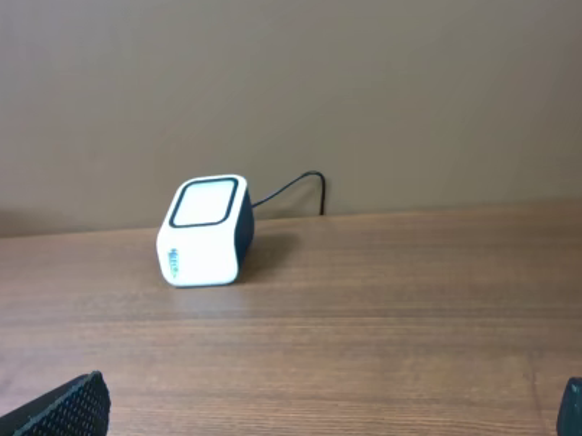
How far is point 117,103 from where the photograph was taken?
0.652 m

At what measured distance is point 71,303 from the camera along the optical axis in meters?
0.548

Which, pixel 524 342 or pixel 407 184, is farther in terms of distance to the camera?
pixel 407 184

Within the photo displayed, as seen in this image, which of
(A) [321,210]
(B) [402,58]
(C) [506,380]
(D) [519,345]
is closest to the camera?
(C) [506,380]

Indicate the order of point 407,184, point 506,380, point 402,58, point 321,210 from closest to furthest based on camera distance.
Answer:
point 506,380 → point 402,58 → point 407,184 → point 321,210

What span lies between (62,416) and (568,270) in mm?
459

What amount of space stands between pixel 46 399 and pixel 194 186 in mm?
504

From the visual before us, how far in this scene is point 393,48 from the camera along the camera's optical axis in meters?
0.538

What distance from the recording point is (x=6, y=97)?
2.260ft

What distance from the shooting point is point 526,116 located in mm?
535

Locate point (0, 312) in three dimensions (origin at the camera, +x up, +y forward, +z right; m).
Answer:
(-0.109, 0.563, -0.330)

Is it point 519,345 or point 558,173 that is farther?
point 558,173

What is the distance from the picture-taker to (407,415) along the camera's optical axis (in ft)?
1.023

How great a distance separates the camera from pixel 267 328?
43.5 centimetres

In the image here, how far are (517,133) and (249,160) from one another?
345mm

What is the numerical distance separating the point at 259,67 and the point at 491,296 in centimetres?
38.1

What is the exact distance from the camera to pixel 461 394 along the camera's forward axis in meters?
0.318

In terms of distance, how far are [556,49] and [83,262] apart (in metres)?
0.641

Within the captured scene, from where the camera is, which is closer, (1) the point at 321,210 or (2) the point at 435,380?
(2) the point at 435,380

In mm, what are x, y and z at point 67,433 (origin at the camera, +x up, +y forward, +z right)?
(-37, 84, -38)

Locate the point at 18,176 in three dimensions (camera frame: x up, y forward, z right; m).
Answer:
(0.062, 0.748, -0.411)

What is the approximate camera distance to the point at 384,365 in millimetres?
358

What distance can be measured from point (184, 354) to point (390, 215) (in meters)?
0.318
